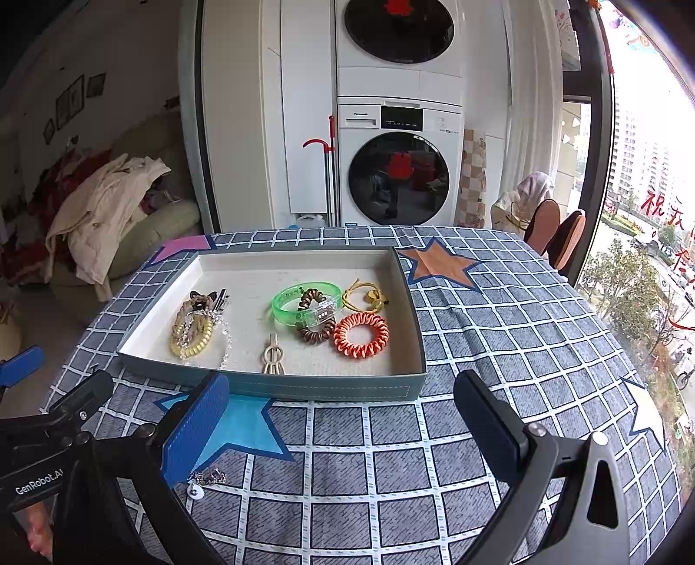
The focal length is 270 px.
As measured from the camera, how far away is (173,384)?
0.700 ft

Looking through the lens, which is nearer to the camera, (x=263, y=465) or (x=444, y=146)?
(x=263, y=465)

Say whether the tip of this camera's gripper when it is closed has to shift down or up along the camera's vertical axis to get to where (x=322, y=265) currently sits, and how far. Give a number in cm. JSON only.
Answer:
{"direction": "up", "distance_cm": 8.0}

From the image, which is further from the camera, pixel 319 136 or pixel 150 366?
pixel 319 136

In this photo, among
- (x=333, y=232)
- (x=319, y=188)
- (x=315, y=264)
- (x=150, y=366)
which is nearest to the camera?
(x=150, y=366)

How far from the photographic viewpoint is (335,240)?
450 mm

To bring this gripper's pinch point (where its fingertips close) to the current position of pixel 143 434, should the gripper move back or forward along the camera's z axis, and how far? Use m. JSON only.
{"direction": "back", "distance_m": 0.073}

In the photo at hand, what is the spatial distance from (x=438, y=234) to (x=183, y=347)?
17.41 inches

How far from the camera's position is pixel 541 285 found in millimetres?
333

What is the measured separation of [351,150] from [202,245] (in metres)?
0.938

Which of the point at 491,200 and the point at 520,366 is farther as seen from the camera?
the point at 491,200

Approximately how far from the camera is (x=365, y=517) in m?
0.129

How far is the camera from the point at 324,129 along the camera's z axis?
109.8 cm

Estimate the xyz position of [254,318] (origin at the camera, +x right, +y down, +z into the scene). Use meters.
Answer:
(-0.096, 0.024, 0.288)

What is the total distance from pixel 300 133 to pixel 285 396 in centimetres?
127.6

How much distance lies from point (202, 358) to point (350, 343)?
0.151m

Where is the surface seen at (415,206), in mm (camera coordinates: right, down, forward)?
(378, -456, 1255)

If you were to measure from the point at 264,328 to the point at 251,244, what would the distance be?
0.766 feet

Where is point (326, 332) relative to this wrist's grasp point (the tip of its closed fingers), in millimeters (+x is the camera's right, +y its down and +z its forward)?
(-14, -3, 124)

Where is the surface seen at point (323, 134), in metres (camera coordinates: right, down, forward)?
(-0.079, -0.780, 1.114)

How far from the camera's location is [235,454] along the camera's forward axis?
164mm

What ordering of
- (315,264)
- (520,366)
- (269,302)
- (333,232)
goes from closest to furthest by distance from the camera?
(520,366) < (269,302) < (315,264) < (333,232)

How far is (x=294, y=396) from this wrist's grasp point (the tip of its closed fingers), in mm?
93

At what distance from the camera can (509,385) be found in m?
0.201

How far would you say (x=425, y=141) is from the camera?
3.490ft

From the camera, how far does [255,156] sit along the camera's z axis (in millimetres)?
911

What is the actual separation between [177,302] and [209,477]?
23.9 cm
